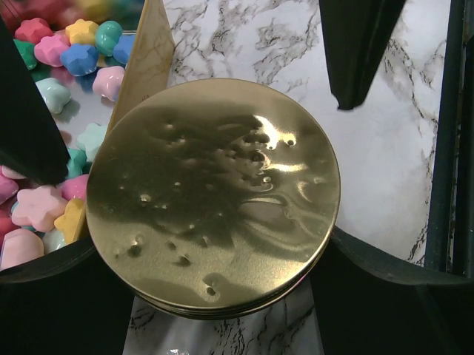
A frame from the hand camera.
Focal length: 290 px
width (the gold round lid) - 7.8 centimetres
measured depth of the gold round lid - 9.0 centimetres
